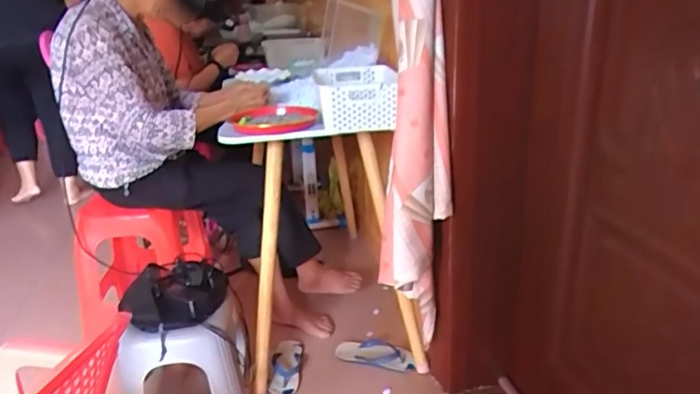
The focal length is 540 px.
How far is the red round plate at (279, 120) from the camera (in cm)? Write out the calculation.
Endpoints: (230, 119), (317, 119)
True size ≈ 22.2 cm
Size in the image = 317 - 230 = 87 px
Distance from the camera = focal length · true size / size in the image = 540 · 22.2 / 87 = 137.8 cm
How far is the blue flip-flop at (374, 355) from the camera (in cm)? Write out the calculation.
Endpoints: (336, 346), (414, 361)
True size ≈ 23.8 cm
Size in the image = √((414 - 336)² + (361 - 346)²) = 79 px
Distance from the camera = focal length · true size / size in the image = 540 · 23.8 / 79 = 162.7 cm
